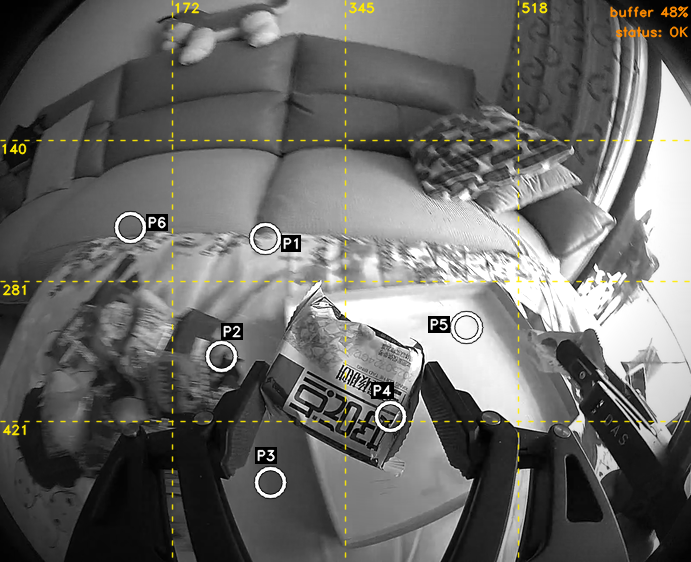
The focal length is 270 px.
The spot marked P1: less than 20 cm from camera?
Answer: no
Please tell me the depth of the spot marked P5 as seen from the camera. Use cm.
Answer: 30.8
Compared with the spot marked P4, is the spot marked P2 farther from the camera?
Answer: yes
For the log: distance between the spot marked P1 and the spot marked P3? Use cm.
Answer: 32.0
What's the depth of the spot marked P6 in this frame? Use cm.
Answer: 37.6
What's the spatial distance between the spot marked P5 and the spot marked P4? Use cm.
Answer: 25.4
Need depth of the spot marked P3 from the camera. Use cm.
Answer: 16.7
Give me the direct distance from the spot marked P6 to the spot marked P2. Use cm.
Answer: 37.8
